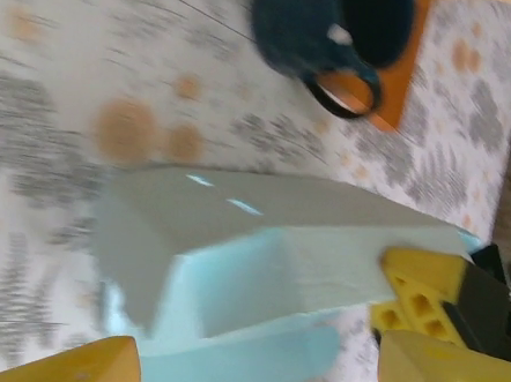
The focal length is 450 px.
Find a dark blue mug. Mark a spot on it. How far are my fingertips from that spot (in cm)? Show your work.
Where the fingertips would meet: at (260, 355), depth ≈ 9.4 cm
Dark blue mug: at (333, 10), depth ≈ 26.5 cm
Forward = object depth - fingertip depth = 26.5 - 9.4 = 17.1 cm
Right of the fingertips ≈ 4.7 cm
Down from the fingertips ≈ -14.1 cm
Distance = √(forward² + right² + down²) = √(17.1² + 4.7² + (-14.1)²) = 22.7 cm
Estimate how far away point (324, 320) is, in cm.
42.9
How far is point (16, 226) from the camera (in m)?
0.240
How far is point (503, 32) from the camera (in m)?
0.624
